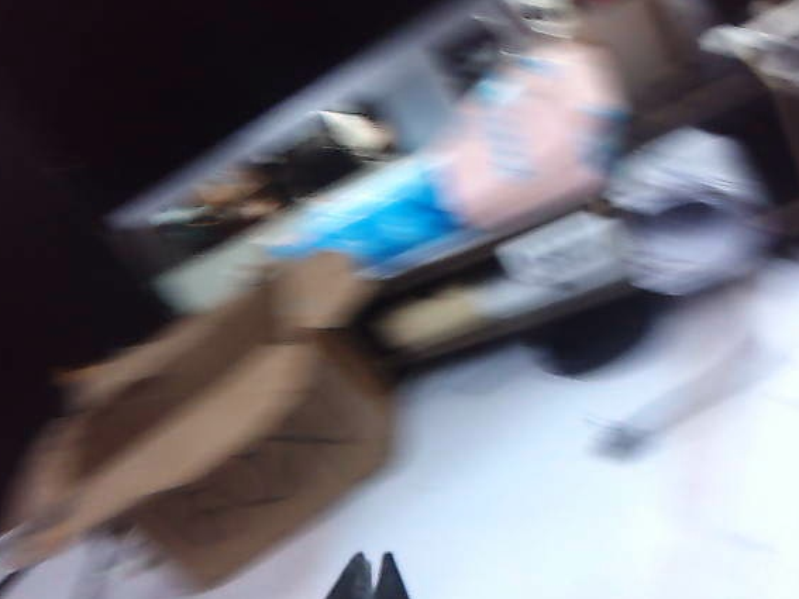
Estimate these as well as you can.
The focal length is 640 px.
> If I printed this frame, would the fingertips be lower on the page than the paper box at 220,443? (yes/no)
Yes.
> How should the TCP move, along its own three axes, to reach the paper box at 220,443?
4.8 inches left / 7.1 inches down / 8.5 inches forward.
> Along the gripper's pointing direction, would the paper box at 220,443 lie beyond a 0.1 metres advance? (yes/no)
Yes.
